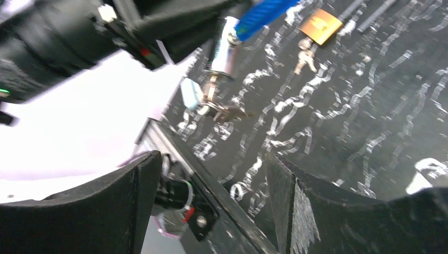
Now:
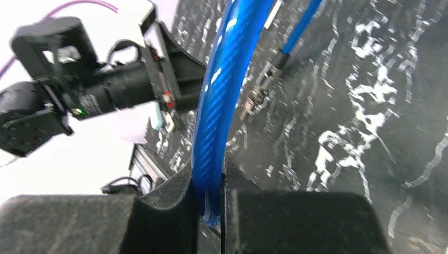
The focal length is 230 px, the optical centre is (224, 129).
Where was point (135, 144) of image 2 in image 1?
[149, 118]
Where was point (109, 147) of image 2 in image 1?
[123, 115]
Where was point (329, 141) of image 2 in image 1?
[432, 169]
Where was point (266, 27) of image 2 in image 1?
[360, 29]
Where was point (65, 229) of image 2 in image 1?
on the gripper
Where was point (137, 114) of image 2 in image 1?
[161, 87]
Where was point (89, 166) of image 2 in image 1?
[96, 131]
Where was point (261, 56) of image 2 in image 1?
[346, 58]
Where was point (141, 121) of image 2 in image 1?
[163, 95]
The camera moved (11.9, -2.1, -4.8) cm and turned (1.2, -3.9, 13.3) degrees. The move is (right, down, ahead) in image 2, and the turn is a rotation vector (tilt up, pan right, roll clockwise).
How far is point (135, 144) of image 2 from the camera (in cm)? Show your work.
Match in image 1: (149, 118)
Lens distortion: small
Without the rotation = (149, 118) rotated by (-1.2, 3.9, -13.3) degrees = (166, 138)
Disparity in x = 166 - 135 = 31 px
Pixels from centre = 166 - 224 = -58 px
Depth = (focal length * move right - pixels from centre * move ahead) / disparity = (230 * 11.9 - (-58) * (-4.8)) / 31 = (2737 - 278.4) / 31 = 2458.6 / 31 = 79.3 cm
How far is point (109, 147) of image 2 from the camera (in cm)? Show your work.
Match in image 1: (123, 115)
Lens distortion: small
Without the rotation = (123, 115) rotated by (-1.2, 3.9, -13.3) degrees = (141, 141)
Disparity in x = 141 - 109 = 32 px
Pixels from centre = 141 - 224 = -83 px
Depth = (focal length * move right - pixels from centre * move ahead) / disparity = (230 * 11.9 - (-83) * (-4.8)) / 32 = (2737 - 398.4) / 32 = 2338.6 / 32 = 73.1 cm
